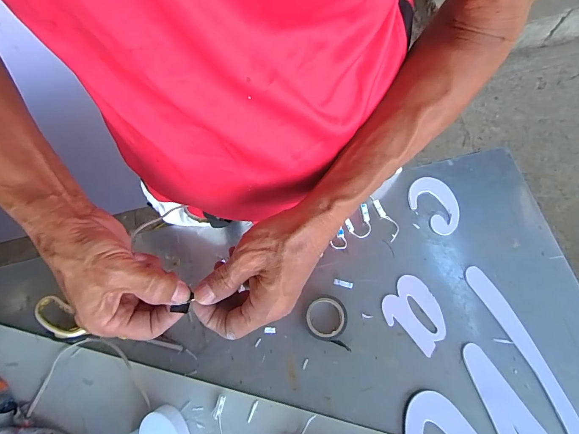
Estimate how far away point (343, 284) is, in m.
0.46
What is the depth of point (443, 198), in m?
0.48
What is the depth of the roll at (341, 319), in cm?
43.2
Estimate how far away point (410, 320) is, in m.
0.44
